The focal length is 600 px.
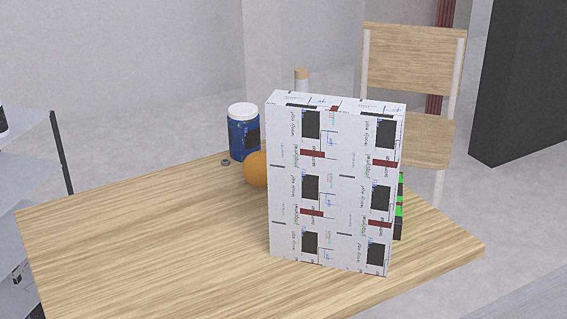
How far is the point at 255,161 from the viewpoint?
126.0 cm

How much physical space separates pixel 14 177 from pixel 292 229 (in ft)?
4.179

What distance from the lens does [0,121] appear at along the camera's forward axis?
1.763m

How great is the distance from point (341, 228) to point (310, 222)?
0.180 feet

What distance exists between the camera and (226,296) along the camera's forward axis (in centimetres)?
101.4

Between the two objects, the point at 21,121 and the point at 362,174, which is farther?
the point at 21,121

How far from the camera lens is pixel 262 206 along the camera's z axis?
4.062 ft

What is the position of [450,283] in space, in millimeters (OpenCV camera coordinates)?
(658, 490, 2347)

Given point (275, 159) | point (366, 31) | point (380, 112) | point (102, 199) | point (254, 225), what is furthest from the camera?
point (366, 31)

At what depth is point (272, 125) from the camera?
0.957 meters

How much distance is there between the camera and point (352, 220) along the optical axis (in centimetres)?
100.5

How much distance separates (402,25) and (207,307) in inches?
69.00

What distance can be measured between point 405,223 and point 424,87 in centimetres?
145.8

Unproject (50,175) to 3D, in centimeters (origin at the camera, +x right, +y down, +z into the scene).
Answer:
(-77.3, 5.1, 197.3)

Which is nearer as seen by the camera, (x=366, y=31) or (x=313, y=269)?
(x=313, y=269)

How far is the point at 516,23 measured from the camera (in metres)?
2.687

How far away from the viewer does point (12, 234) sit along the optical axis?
6.602 feet
